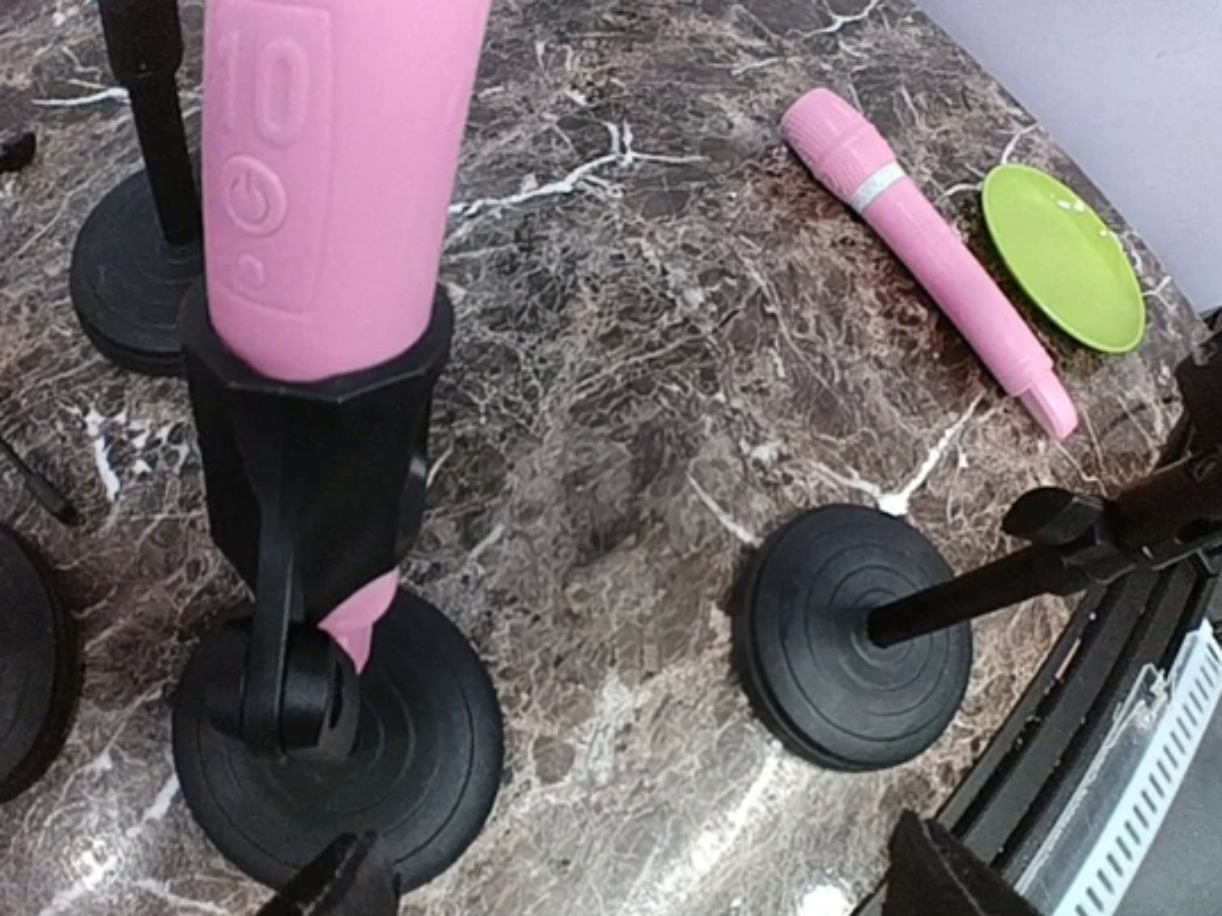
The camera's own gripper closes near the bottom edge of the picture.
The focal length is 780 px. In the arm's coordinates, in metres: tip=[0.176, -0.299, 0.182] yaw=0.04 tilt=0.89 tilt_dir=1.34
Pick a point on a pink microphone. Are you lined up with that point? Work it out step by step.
Pink microphone: at (839, 146)
Going straight down, the gripper lands at: (482, 826)
Error right in the image ≈ 0.163 m
Error up in the image ≈ 0.325 m
Image right, in the arm's axes = (cos(yaw), sin(yaw)) = (cos(0.04), sin(0.04)) = (0.999, 0.040)
Image up, in the arm's axes = (-sin(yaw), cos(yaw)) = (-0.040, 0.999)
Move = error right · image right + error up · image up = 0.163 · (0.999, 0.040) + 0.325 · (-0.040, 0.999) = (0.150, 0.331) m
Goal = tip + move = (0.176, -0.299) + (0.150, 0.331) = (0.326, 0.032) m
Distance to move = √(0.150² + 0.331²) = 0.363 m
Lined up (within 0.02 m)? 0.363 ≥ 0.02, so no
